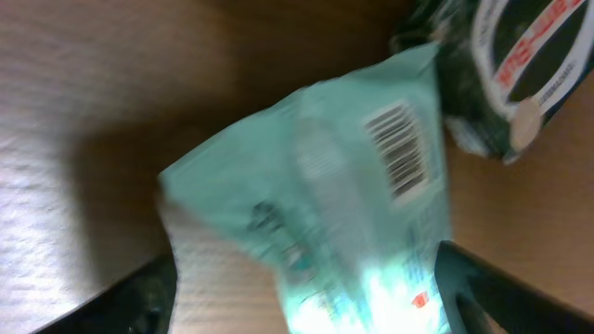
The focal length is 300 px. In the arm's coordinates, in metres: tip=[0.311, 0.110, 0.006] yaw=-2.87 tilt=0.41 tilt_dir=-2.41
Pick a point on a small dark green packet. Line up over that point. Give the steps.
Small dark green packet: at (516, 59)
Going straight down, the gripper lands at: (293, 276)
Gap right in the image ≈ 0.070 m
Gap up in the image ≈ 0.067 m
Image right, in the arm's axes = (cos(yaw), sin(yaw)) = (cos(-2.87), sin(-2.87)) = (-0.963, -0.268)
Image up, in the arm's axes = (-sin(yaw), cos(yaw)) = (0.268, -0.963)
Move = gap right × image right + gap up × image up = 0.070 × (-0.963, -0.268) + 0.067 × (0.268, -0.963) = (-0.049, -0.083) m
Goal = tip + move = (0.311, 0.110) + (-0.049, -0.083) = (0.262, 0.027) m
Distance to move = √((-0.049)² + (-0.083)²) = 0.096 m
Lined up before moving (within 0.02 m)? 0.096 ≥ 0.02, so no
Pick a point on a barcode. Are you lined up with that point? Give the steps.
Barcode: at (393, 128)
Going straight down, the gripper lands at: (293, 276)
Gap right in the image ≈ 0.026 m
Gap up in the image ≈ 0.047 m
Image right, in the arm's axes = (cos(yaw), sin(yaw)) = (cos(-2.87), sin(-2.87)) = (-0.963, -0.268)
Image up, in the arm's axes = (-sin(yaw), cos(yaw)) = (0.268, -0.963)
Move = gap right × image right + gap up × image up = 0.026 × (-0.963, -0.268) + 0.047 × (0.268, -0.963) = (-0.012, -0.052) m
Goal = tip + move = (0.311, 0.110) + (-0.012, -0.052) = (0.299, 0.058) m
Distance to move = √((-0.012)² + (-0.052)²) = 0.053 m
Lined up (within 0.02 m)? 0.053 ≥ 0.02, so no
